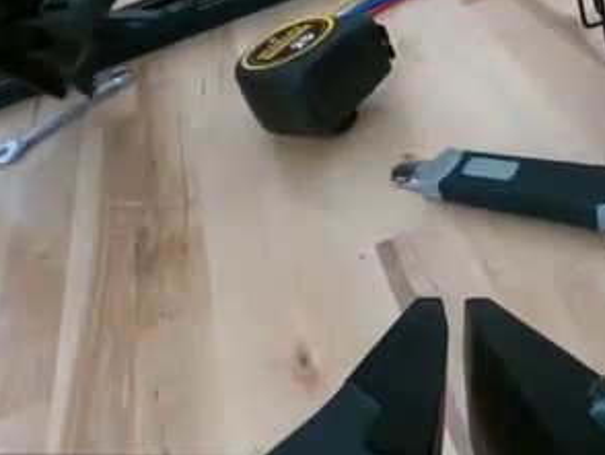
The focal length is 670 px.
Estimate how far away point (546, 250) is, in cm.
32.3
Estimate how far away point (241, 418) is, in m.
0.297
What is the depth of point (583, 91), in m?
0.402
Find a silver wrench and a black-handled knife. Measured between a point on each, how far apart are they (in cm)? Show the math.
Silver wrench: pixel (15, 147), depth ≈ 51.4 cm
Black-handled knife: pixel (601, 198), depth ≈ 30.8 cm
Offset in the image plane ≈ 39.2 cm
Depth offset = 51.4 - 30.8 = 20.6 cm
Total distance = √(offset in the image plane² + depth offset²) = √(39.2² + 20.6²) = 44.3 cm
